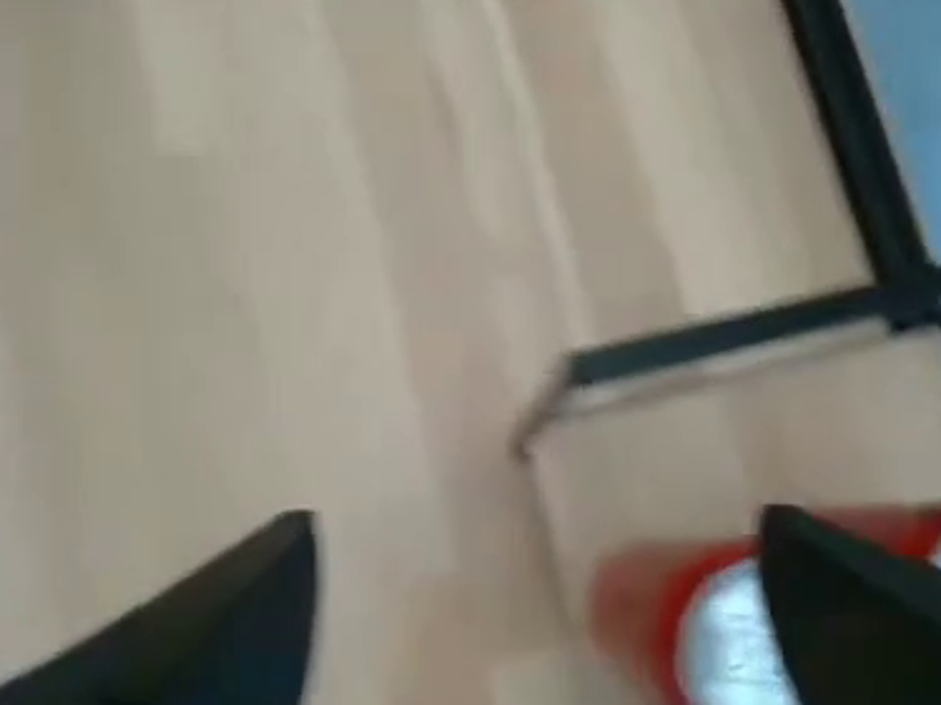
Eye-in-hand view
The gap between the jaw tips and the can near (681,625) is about 13.3 cm.
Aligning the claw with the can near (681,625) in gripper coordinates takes 5.1 cm to the right and 7.6 cm down.
